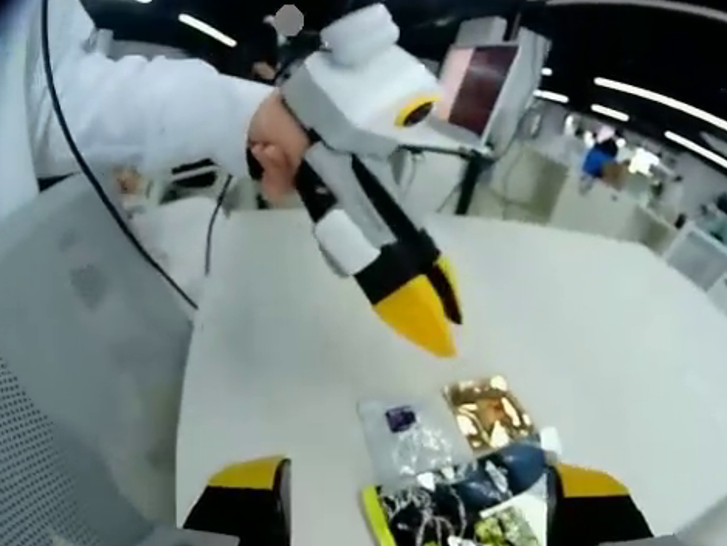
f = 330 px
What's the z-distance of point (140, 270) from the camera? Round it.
24 cm

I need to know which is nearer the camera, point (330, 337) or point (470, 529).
point (470, 529)

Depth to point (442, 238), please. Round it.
51 cm

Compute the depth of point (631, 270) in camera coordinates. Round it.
56 cm

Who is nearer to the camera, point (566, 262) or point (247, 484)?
point (247, 484)

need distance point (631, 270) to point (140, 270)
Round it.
86 cm

